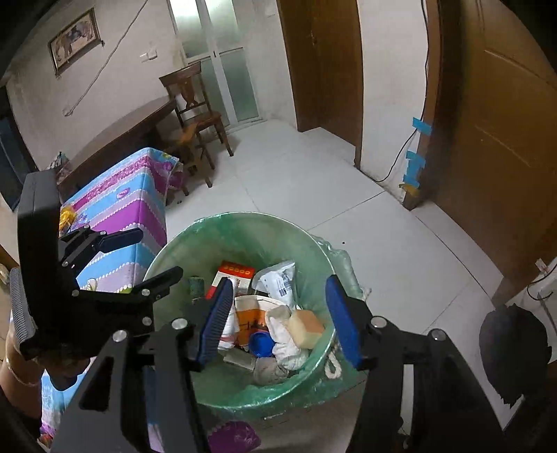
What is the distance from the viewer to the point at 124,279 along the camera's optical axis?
0.230 m

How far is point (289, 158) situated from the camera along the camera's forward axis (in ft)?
5.188

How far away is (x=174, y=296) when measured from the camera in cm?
26.7

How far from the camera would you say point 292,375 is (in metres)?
0.233

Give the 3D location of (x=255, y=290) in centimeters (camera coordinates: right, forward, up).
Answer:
(-3.9, 31.4, -8.9)

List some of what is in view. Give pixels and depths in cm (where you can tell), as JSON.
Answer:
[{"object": "black bag", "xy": [511, 341]}, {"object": "wooden chair", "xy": [195, 107], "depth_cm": 172.8}, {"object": "yellow sponge", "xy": [306, 327], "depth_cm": 23.0}, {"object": "green bag", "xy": [243, 226], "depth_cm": 29.0}]

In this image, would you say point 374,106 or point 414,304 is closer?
point 414,304

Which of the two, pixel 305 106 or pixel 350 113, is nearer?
pixel 350 113

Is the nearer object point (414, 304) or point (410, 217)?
point (414, 304)

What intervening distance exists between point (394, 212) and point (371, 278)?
44.5 cm

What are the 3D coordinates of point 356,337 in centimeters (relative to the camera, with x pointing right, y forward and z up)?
(2.8, 7.0, -4.0)

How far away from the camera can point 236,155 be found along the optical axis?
175.2cm

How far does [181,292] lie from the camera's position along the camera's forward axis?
0.280 meters

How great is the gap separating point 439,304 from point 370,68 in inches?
46.71

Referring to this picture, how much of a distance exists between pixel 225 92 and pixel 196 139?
35.59 inches

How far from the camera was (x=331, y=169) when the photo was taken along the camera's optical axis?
1.413m

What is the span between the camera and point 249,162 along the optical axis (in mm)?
1642

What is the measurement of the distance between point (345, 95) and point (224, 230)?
1567 mm
